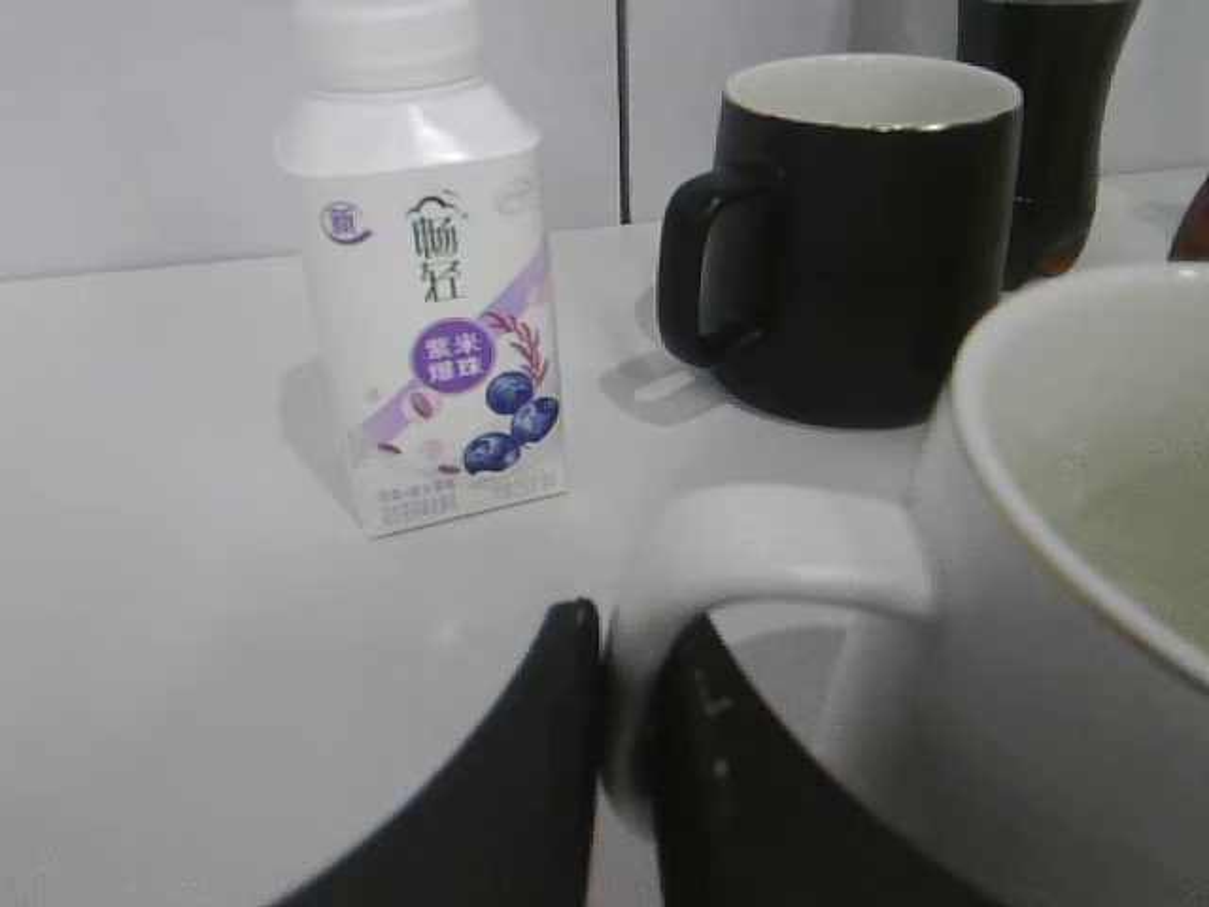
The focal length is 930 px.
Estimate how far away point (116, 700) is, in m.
0.19
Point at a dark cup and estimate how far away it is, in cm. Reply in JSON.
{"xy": [834, 256], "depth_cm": 24.4}
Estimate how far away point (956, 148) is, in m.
0.23
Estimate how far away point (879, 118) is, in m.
0.29
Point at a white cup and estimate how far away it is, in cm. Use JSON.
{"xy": [1039, 764], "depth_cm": 7.7}
